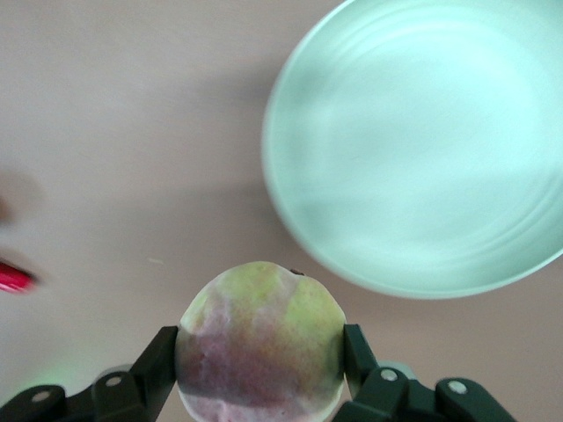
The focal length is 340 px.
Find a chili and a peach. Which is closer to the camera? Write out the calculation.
Chili: pixel (13, 276), depth ≈ 49.0 cm
Peach: pixel (261, 343), depth ≈ 12.4 cm
Comparison: 12.4 < 49.0
Answer: peach
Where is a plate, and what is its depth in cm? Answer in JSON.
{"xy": [413, 149], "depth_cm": 24.8}
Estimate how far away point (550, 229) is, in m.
0.228
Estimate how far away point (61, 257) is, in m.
0.459
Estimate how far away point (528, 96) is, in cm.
21.2
